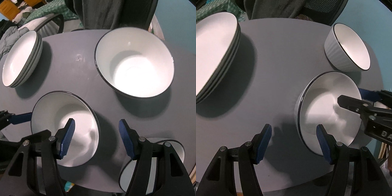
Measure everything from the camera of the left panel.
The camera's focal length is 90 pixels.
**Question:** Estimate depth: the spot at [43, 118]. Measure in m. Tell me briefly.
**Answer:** The camera sees the spot at [43, 118] at a depth of 0.133 meters.

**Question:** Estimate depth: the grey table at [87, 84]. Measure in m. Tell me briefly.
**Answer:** The camera sees the grey table at [87, 84] at a depth of 0.166 meters.

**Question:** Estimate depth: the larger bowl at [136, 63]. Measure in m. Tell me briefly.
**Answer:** The camera sees the larger bowl at [136, 63] at a depth of 0.137 meters.

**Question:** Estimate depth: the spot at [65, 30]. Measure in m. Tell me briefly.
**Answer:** The camera sees the spot at [65, 30] at a depth of 0.972 meters.

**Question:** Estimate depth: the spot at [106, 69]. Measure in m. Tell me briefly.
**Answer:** The camera sees the spot at [106, 69] at a depth of 0.127 meters.

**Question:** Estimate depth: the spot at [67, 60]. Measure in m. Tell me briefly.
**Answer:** The camera sees the spot at [67, 60] at a depth of 0.178 meters.

